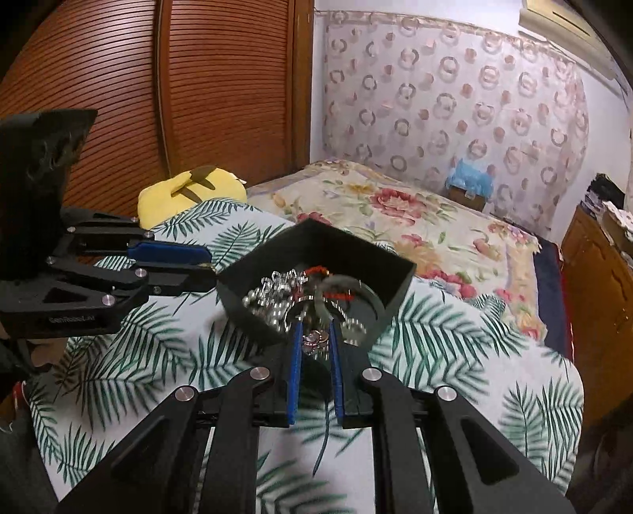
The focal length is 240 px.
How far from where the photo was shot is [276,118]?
1.078 metres

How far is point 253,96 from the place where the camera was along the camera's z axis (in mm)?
898

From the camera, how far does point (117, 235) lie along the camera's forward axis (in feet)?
0.408

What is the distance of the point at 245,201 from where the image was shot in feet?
2.473

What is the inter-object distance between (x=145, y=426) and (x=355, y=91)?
2.259m

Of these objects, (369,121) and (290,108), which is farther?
(369,121)

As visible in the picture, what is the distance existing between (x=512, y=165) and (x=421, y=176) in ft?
2.617

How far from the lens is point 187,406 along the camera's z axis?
5.7 cm

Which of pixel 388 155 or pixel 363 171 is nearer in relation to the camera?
pixel 363 171

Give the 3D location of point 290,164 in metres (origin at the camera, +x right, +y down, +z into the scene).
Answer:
(-0.145, -0.593, 1.325)

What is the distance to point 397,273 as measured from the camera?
0.215 metres

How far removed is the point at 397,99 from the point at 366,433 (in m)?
2.090

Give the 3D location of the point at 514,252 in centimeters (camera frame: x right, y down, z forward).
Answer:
(87.9, -6.3, 80.9)

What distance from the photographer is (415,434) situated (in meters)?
0.049

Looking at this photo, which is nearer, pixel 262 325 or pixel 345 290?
pixel 262 325

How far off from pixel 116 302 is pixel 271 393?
8.3 cm

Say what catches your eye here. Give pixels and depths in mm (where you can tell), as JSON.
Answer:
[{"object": "slatted wooden door", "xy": [222, 99], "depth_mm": 782}, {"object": "green bangle", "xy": [348, 283]}]

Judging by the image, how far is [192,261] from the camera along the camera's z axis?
15.4 cm
